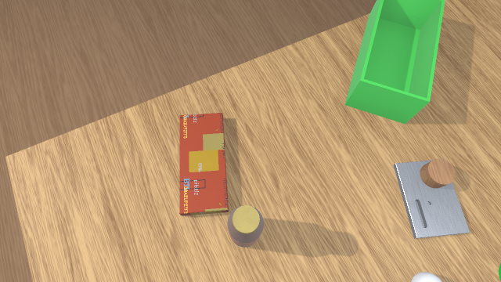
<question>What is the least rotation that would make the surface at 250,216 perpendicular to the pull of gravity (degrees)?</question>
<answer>0</answer>
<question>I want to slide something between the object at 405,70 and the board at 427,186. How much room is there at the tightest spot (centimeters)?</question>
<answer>7.0</answer>
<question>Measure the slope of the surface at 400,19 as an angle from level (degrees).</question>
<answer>89</answer>
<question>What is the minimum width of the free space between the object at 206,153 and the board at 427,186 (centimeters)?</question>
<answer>26.8</answer>
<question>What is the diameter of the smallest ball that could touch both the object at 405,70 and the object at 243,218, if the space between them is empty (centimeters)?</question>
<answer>25.1</answer>
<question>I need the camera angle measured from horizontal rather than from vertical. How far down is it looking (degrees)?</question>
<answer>68</answer>
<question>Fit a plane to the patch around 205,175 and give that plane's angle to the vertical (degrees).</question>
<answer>90</answer>
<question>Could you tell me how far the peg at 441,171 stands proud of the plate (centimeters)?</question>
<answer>2.3</answer>
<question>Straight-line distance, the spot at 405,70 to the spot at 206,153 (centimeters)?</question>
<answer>39.0</answer>
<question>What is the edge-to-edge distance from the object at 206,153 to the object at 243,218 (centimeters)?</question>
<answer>1.5</answer>
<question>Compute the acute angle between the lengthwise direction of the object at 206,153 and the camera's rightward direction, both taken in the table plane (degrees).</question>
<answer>85</answer>
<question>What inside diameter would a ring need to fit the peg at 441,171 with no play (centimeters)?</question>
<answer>4.0</answer>
